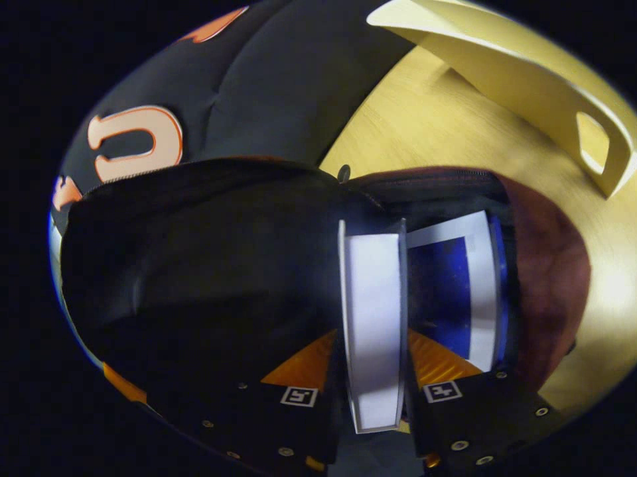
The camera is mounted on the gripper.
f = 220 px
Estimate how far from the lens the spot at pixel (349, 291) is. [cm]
11.0
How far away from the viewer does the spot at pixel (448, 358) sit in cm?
7.9
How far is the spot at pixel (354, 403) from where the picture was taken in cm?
9.7
